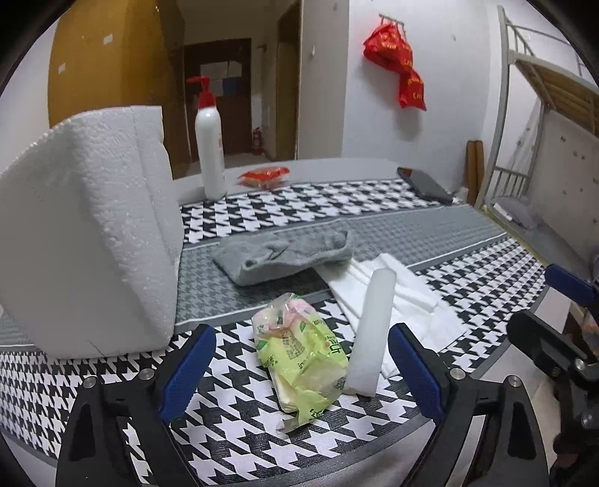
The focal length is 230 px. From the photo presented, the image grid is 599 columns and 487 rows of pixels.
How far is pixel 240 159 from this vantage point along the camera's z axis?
3199mm

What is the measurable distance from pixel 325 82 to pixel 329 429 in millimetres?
1694

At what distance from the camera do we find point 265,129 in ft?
9.680

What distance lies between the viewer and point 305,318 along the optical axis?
13.7cm

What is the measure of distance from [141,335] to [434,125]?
6.416 feet

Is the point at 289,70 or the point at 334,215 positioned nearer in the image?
the point at 334,215

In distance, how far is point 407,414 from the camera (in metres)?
0.112

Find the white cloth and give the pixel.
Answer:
(404, 288)

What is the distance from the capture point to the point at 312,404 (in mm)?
105

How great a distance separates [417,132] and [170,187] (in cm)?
170.3

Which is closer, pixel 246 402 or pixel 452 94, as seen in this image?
pixel 246 402

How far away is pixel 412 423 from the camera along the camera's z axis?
10.7 cm

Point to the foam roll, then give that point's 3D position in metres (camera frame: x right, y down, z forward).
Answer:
(374, 326), at (0.053, 0.047, 0.156)

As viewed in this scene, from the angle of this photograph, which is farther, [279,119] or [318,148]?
[279,119]

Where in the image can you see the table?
(337, 441)

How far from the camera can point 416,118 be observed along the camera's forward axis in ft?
4.079

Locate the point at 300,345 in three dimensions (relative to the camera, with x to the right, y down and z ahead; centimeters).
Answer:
(0.0, 5.0, 12.8)

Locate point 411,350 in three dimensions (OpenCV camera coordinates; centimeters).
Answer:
(4.5, 3.6, 8.1)

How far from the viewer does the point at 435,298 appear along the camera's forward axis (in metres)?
0.186

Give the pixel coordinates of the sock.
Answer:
[284, 255]

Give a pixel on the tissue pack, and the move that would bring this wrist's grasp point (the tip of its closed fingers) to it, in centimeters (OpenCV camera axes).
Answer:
(303, 355), offset (0.1, 1.9, -0.7)

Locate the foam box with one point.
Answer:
(86, 239)

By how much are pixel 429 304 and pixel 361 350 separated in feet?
0.243
